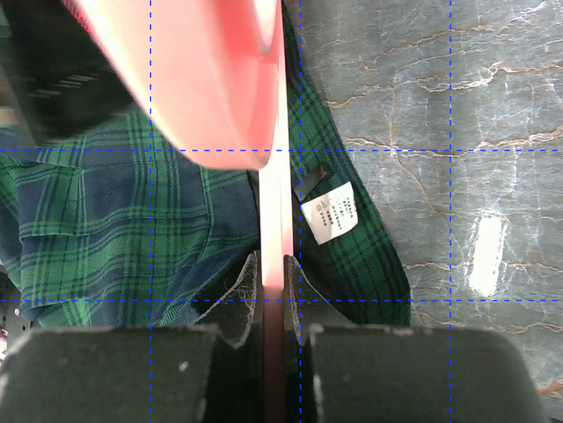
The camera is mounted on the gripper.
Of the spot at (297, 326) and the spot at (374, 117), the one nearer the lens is the spot at (297, 326).
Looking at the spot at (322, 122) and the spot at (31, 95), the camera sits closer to the spot at (31, 95).
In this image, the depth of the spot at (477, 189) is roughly 7.8 inches.
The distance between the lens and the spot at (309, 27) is 9.4 inches.
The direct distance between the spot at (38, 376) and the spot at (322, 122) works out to 8.8 inches.
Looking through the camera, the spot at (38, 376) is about 1.2 inches away.
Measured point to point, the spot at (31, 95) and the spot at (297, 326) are 6.0 inches apart.
